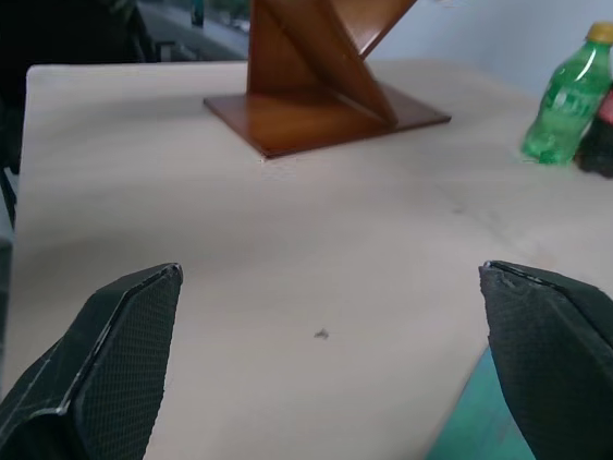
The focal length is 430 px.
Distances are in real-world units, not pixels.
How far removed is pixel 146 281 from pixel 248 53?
21.11 inches

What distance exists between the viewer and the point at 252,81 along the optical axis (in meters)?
0.575

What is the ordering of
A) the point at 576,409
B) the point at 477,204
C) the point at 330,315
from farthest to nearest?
1. the point at 477,204
2. the point at 330,315
3. the point at 576,409

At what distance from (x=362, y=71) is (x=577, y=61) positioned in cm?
23.1

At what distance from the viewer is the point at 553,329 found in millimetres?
74

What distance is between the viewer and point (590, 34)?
17.86 inches

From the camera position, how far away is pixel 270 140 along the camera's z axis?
0.474 m

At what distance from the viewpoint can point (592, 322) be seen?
69 millimetres

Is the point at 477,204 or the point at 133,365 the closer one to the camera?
the point at 133,365

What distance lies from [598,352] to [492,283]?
32 mm

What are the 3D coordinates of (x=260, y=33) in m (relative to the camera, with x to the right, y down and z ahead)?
(-0.060, -0.255, 0.545)

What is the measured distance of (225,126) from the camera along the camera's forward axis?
1.654 ft

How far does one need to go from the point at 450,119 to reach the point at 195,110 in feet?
1.131

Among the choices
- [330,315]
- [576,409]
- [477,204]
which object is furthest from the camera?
[477,204]

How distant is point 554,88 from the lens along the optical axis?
1.563ft

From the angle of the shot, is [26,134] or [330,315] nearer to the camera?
[330,315]

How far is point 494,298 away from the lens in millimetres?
95

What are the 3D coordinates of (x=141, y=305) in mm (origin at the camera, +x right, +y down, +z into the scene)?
(-31, 14, 77)

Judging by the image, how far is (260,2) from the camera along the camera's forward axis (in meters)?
0.522

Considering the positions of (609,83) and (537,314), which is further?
(609,83)

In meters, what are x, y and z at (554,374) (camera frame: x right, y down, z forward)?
(0.042, 0.024, 0.073)

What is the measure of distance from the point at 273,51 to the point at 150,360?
555 millimetres

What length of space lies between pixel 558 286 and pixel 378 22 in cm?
44.4
